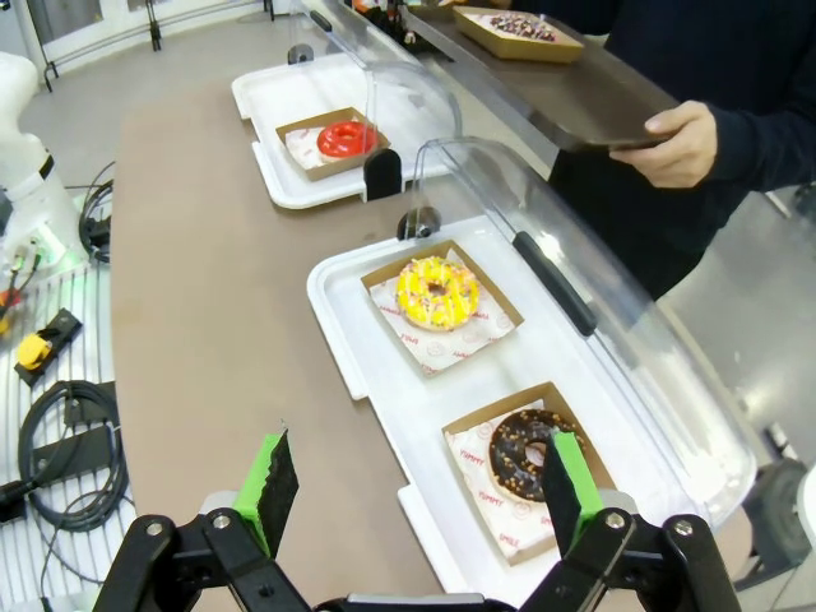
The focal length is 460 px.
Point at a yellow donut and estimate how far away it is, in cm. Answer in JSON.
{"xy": [437, 290], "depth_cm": 51.1}
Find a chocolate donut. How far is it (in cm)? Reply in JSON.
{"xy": [525, 427], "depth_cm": 42.1}
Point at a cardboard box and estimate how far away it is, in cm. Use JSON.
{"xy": [565, 50], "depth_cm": 48.2}
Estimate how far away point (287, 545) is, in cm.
37.7
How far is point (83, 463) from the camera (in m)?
0.515
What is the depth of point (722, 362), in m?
1.594
